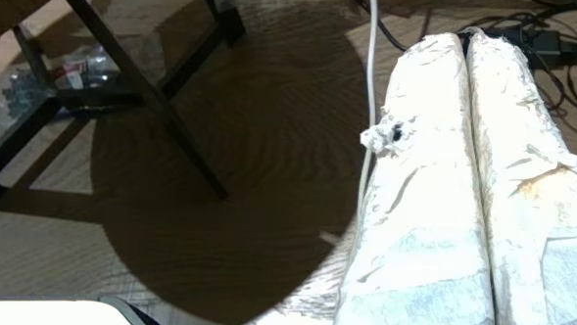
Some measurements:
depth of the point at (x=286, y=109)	860 millimetres.
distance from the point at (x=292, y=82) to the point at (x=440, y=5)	231 millimetres.
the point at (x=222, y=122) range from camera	869 millimetres.
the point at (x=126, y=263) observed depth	817 millimetres.
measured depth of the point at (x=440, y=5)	834 millimetres.
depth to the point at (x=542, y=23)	758 millimetres.
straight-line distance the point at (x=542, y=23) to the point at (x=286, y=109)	358 millimetres.
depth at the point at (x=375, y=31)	836 millimetres.
